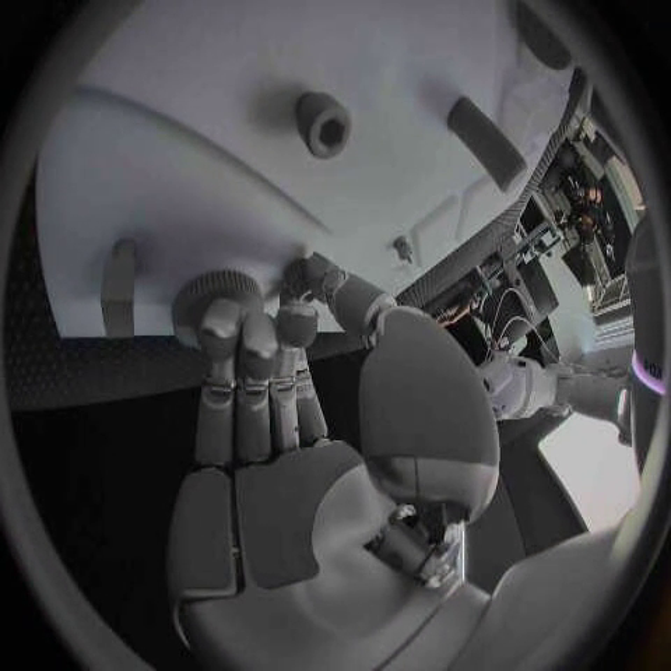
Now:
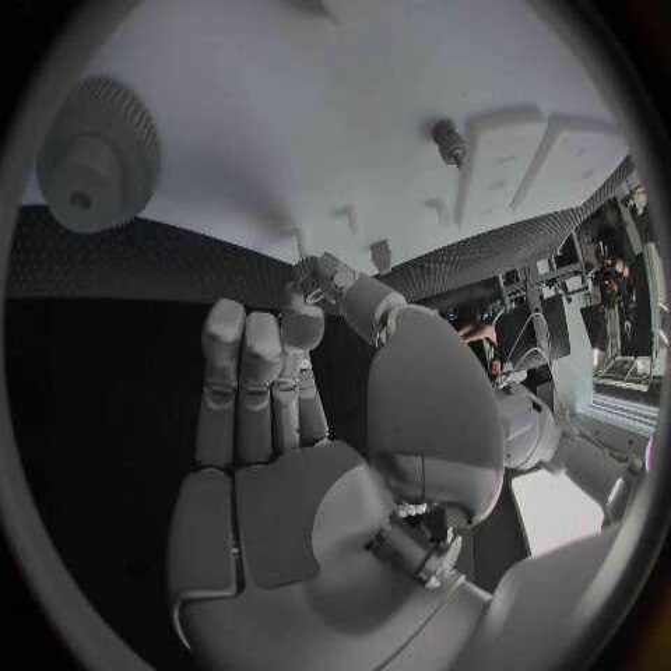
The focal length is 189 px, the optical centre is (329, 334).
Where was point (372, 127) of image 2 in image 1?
[362, 258]
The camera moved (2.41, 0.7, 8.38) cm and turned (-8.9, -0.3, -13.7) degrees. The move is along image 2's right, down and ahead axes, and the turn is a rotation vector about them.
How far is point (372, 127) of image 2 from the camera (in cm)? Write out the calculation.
Match in image 1: (362, 258)
Lens distortion: too large to triangulate
Depth by eye ~ 6.6 cm
